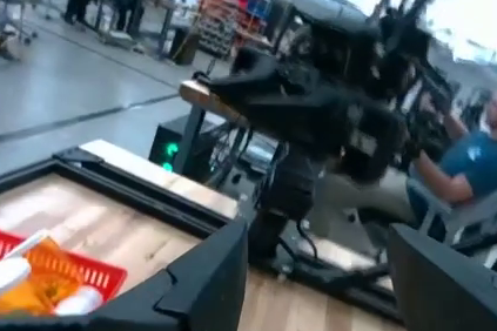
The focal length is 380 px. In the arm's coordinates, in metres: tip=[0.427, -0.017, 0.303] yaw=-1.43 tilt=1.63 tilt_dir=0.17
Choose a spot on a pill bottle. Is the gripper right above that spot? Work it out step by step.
Pill bottle: pixel (1, 292)
Spot straight below the gripper: below the image
Error right in the image ≈ -0.172 m
Error up in the image ≈ 0.159 m
Image right, in the arm's axes = (cos(yaw), sin(yaw)) = (cos(-1.43), sin(-1.43)) = (0.140, -0.990)
Image up, in the arm's axes = (-sin(yaw), cos(yaw)) = (0.990, 0.140)
Move = error right × image right + error up × image up = -0.172 × (0.140, -0.990) + 0.159 × (0.990, 0.140) = (0.133, 0.193) m
Target = tip + move = (0.427, -0.017) + (0.133, 0.193) = (0.560, 0.176) m
Length of the move = √(0.133² + 0.193²) = 0.234 m
Lined up (within 0.02 m)? 0.234 ≥ 0.02, so no
